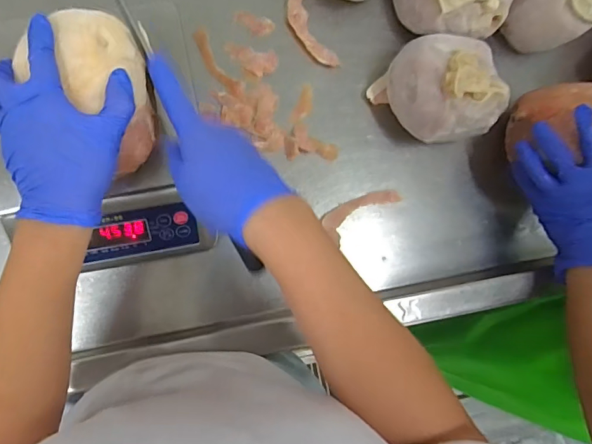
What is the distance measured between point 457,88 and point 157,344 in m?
0.456

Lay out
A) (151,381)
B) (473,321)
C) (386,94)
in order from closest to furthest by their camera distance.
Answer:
(151,381) < (386,94) < (473,321)

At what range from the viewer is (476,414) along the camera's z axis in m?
1.592

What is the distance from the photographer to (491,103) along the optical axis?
54.9cm

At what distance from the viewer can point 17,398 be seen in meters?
0.277

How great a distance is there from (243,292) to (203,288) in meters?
0.053

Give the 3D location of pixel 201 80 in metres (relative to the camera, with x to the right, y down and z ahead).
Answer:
(-0.125, -0.182, 0.563)

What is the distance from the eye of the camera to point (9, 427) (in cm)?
27.0

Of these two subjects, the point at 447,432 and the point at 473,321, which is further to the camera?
the point at 473,321

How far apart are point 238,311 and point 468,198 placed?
34.4 cm

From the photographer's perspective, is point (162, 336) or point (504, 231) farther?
point (504, 231)

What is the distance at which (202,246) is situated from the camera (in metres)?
0.513

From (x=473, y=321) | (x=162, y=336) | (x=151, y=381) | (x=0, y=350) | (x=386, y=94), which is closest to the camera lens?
(x=0, y=350)

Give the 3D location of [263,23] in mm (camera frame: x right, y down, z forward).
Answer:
(-46, -257, 580)

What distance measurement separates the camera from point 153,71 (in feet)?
1.171

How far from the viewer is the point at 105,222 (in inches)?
17.91

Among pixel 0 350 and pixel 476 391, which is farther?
pixel 476 391

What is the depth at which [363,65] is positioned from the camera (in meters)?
0.618

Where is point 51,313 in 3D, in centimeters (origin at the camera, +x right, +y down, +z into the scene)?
(-18.0, 6.7, 29.9)

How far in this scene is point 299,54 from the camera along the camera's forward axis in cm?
59.3

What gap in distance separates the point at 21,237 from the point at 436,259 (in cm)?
50.1

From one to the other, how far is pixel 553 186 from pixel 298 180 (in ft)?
0.966
